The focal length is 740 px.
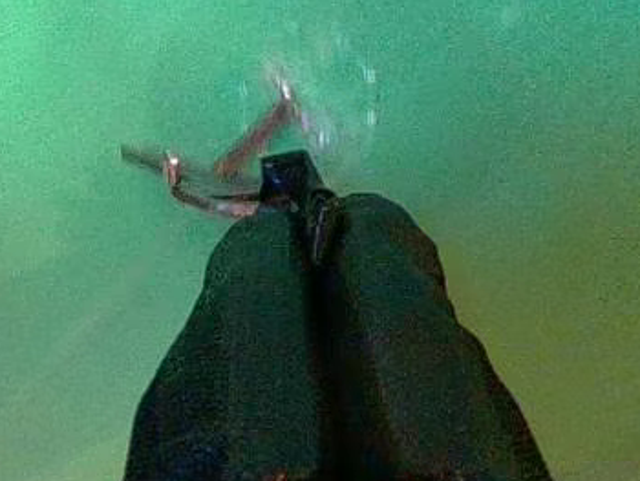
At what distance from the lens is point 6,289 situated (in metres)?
0.165

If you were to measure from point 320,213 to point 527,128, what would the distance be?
1.10 inches

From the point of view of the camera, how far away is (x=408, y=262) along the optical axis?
0.090 meters

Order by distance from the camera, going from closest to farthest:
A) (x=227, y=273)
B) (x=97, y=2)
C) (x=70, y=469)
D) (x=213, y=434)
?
(x=213, y=434) < (x=227, y=273) < (x=97, y=2) < (x=70, y=469)

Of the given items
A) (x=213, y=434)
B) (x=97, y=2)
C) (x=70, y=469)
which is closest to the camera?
(x=213, y=434)

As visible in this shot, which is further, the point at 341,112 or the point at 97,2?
the point at 97,2

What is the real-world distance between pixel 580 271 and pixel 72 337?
104 mm

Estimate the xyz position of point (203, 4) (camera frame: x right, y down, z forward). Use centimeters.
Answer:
(-1.8, -3.7, 11.2)

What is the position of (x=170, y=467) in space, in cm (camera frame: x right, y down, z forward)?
(-1.2, 1.9, 6.3)

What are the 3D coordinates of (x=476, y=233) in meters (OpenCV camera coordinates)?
(0.019, -0.001, 0.095)

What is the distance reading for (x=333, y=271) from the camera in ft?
0.298

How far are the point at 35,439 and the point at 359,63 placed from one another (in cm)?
12.3

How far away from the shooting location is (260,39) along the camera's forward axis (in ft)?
0.352

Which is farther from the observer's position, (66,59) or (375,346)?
(66,59)

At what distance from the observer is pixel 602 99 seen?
0.084 m

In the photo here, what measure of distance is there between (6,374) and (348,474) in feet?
0.430

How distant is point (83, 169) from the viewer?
5.45 inches

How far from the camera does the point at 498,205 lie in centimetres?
9.2

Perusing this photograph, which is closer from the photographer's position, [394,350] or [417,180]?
[394,350]

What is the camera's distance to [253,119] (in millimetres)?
111

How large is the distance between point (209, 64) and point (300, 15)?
1.9cm

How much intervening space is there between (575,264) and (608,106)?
0.061 feet

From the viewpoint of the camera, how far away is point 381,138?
9.9cm
